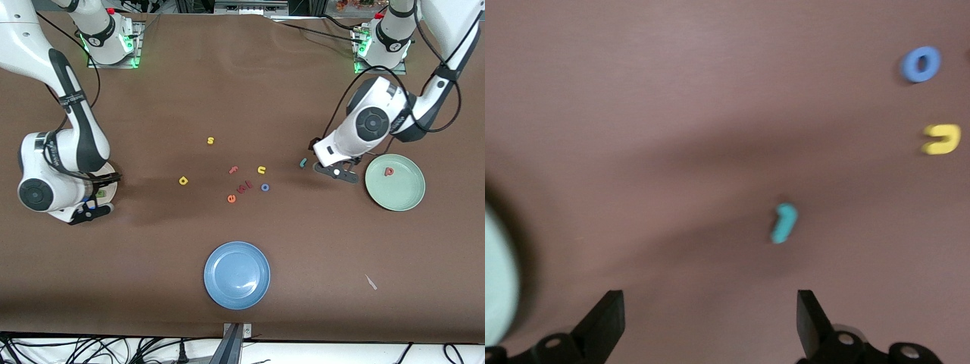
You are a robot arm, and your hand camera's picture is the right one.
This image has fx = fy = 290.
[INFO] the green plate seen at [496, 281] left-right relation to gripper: left
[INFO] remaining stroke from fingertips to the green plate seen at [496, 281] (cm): 6.5
